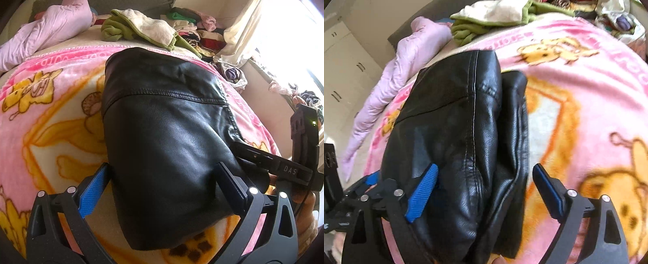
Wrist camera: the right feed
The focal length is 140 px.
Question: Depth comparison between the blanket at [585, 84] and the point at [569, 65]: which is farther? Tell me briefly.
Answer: The point at [569, 65], by depth.

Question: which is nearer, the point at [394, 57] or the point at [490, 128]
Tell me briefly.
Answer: The point at [490, 128] is nearer.

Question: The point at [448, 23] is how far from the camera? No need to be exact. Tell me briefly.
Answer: The camera is 997 millimeters from the point at [448, 23].

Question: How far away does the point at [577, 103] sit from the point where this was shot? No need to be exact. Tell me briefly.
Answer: 168 millimeters or so.

